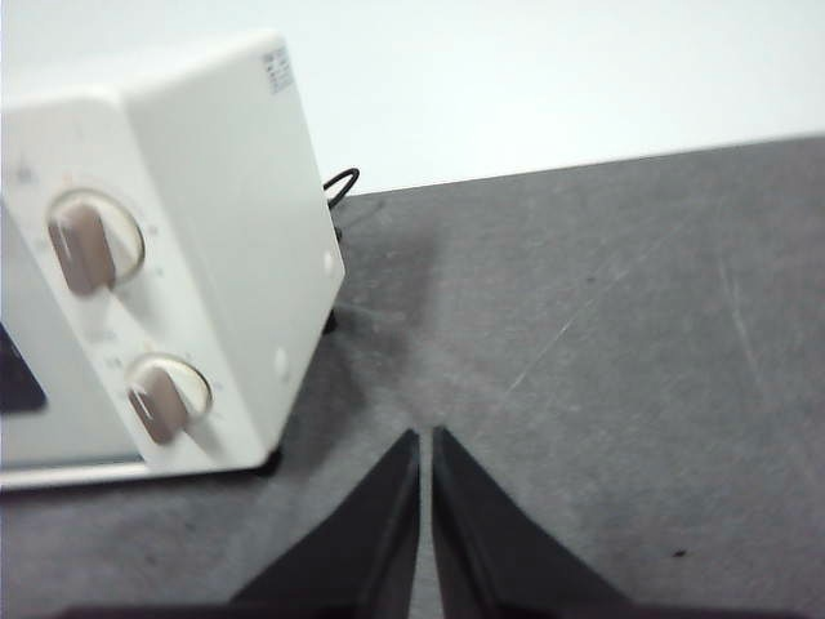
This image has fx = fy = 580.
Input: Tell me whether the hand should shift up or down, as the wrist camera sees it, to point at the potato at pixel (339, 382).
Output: Not in view
